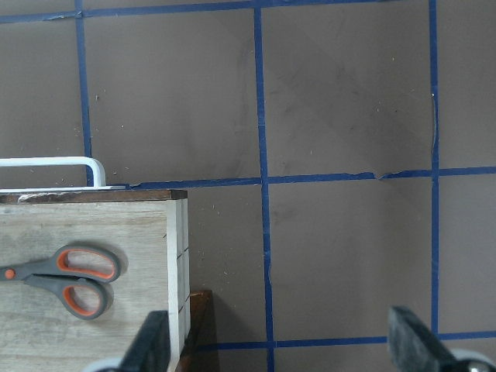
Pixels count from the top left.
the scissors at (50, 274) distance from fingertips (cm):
32
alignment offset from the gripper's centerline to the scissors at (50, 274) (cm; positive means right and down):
(-23, 6)
